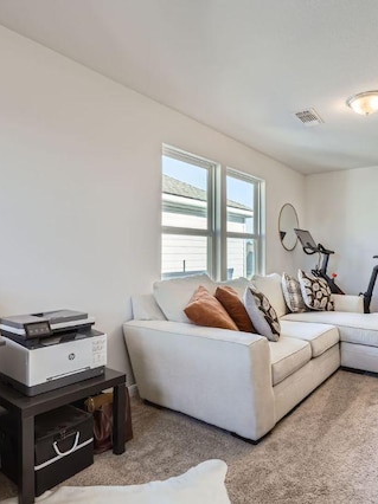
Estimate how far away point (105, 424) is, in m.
1.98
